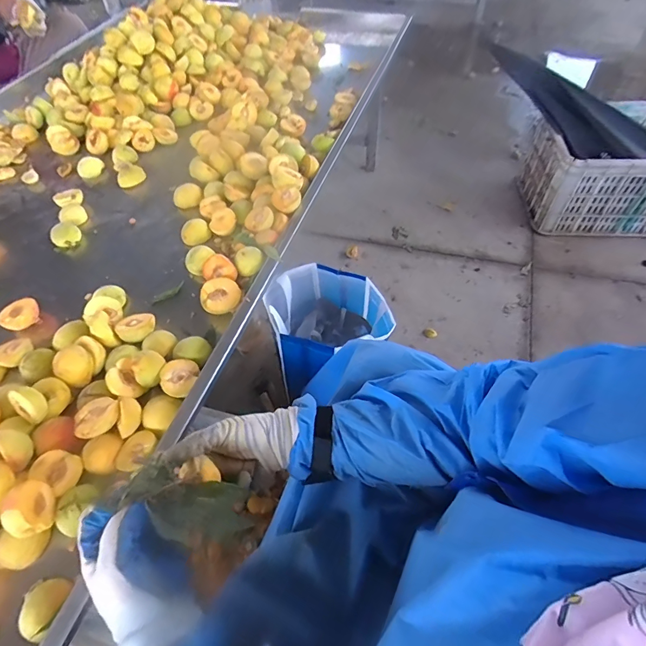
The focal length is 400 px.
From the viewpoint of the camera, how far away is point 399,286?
1.219 meters

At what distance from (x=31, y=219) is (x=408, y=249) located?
41.49 inches

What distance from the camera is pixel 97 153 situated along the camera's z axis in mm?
1016

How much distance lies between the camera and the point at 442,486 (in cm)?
40.4

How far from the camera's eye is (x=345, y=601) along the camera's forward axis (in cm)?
42.8

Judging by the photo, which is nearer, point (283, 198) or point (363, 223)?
point (283, 198)

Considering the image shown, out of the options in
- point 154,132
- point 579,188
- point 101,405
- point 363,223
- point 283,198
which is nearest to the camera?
point 101,405

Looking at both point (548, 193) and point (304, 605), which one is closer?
point (304, 605)

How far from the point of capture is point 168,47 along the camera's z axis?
3.642 ft

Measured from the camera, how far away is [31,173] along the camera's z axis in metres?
0.946

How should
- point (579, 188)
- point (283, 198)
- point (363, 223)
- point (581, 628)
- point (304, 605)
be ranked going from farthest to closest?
point (363, 223), point (579, 188), point (283, 198), point (304, 605), point (581, 628)

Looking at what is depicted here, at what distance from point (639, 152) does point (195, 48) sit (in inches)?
60.27

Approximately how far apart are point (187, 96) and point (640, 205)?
4.620 ft

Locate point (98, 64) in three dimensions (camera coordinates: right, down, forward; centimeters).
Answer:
(-60.6, -69.8, 106.7)

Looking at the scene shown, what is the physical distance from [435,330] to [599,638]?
98.8cm

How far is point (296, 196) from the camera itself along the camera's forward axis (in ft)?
2.547

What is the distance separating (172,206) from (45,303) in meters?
0.323

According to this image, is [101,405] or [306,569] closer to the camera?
[306,569]

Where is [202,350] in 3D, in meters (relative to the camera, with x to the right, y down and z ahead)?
(-0.192, 0.045, 0.631)

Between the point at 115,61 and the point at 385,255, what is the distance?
94.5 cm

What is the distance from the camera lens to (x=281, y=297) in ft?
2.777

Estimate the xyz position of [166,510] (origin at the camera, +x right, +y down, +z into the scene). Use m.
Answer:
(-0.135, 0.163, 0.343)

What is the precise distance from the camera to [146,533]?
324 millimetres
